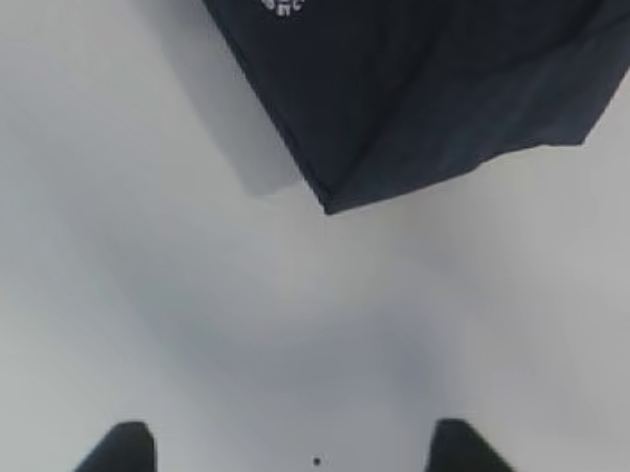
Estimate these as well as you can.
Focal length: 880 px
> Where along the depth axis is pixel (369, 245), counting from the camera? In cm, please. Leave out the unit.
35.6
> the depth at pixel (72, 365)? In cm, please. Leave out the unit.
32.1
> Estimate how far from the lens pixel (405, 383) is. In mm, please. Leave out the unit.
340
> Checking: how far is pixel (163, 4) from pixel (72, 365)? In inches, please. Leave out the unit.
6.3
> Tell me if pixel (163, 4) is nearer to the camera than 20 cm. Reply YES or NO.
NO.
